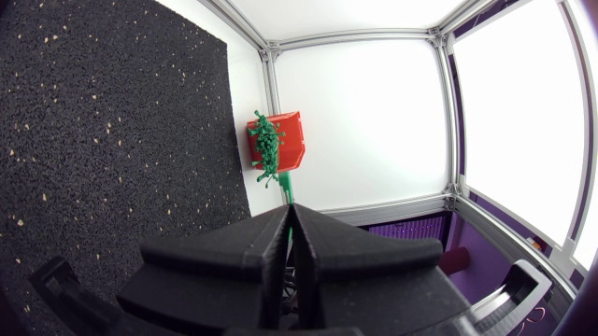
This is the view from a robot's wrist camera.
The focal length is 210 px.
Which is further off, the point at x=176, y=286 or the point at x=387, y=122?
Answer: The point at x=387, y=122.
Which is further off, the point at x=413, y=230 or the point at x=347, y=18?
Answer: The point at x=413, y=230.
Need depth of the point at x=469, y=173 from the camera.
Answer: 63.0 centimeters.
the depth at the point at x=342, y=86?
Answer: 78.4 centimeters.
What's the distance to the point at x=377, y=37 from the camera position?
Answer: 70.2 centimeters.
distance the point at x=377, y=37 and the point at x=387, y=122
Answer: 34.7 centimeters.
